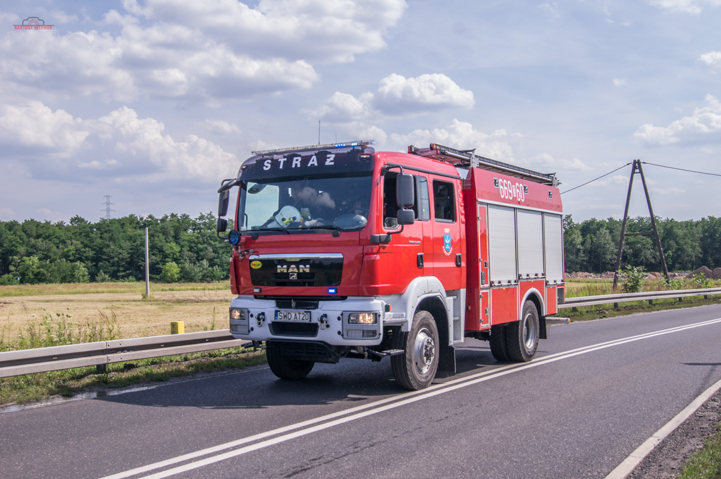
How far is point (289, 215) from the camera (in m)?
7.395
